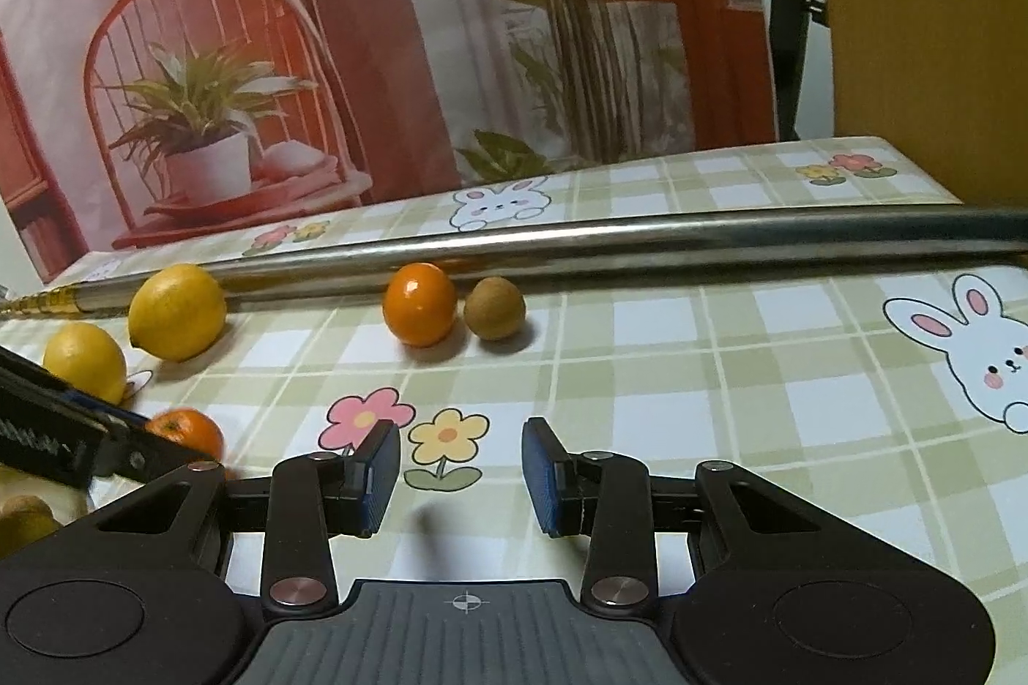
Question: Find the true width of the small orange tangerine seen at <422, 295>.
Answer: around 0.034 meters

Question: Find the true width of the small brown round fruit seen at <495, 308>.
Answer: around 0.027 meters

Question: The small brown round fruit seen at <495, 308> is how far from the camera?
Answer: around 0.234 meters

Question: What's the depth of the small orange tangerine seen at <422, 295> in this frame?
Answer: around 0.244 meters

